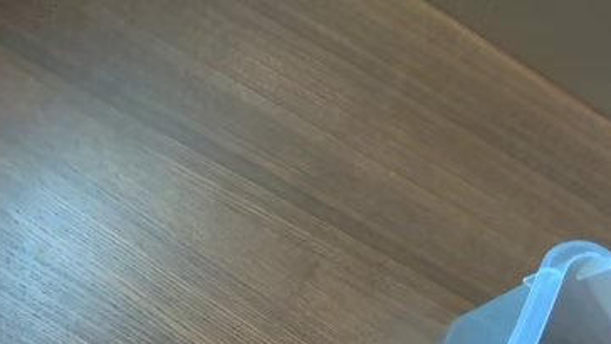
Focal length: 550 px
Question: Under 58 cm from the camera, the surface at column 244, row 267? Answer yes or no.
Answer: Yes

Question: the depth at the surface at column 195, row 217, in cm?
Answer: Roughly 38.7 cm

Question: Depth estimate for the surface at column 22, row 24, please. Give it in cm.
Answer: Roughly 41.5 cm

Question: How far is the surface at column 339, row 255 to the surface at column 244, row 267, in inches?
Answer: Roughly 2.8 in

